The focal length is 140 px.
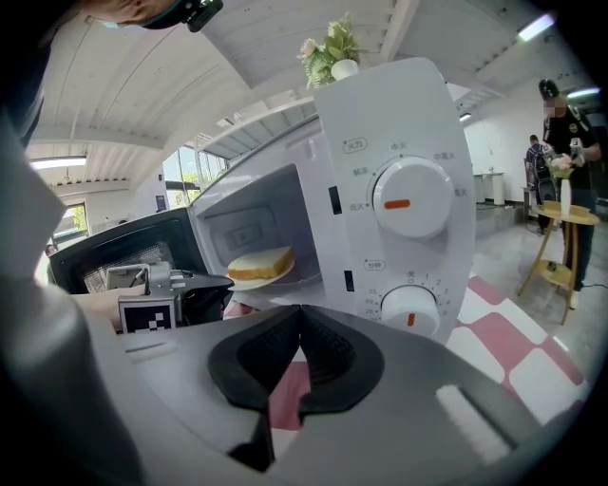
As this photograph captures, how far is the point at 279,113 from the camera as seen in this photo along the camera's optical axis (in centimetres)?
105.2

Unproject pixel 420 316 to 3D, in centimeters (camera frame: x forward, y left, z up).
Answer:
(6.4, -6.8, -4.6)

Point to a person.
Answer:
[560, 114]

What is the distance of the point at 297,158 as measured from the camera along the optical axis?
0.400ft

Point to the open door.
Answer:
(114,252)

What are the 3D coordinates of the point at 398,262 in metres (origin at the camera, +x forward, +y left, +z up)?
(0.076, -0.057, -0.015)

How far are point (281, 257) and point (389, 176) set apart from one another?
261mm

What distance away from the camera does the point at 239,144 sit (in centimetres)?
142.0

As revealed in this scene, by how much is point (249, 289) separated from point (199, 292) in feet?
0.340

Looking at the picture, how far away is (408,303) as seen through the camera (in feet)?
0.231

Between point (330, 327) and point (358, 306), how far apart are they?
0.143ft

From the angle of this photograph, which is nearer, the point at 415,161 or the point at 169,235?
the point at 415,161

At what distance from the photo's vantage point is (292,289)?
23.3cm

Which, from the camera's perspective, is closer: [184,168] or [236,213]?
[236,213]

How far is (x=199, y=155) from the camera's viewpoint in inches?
48.07

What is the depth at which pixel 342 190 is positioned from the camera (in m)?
0.085

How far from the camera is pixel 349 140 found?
7.1 centimetres

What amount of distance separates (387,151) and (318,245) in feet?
0.324

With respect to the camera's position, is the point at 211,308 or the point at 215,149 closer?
the point at 211,308

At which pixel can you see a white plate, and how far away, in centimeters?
(256, 278), 26.4 centimeters
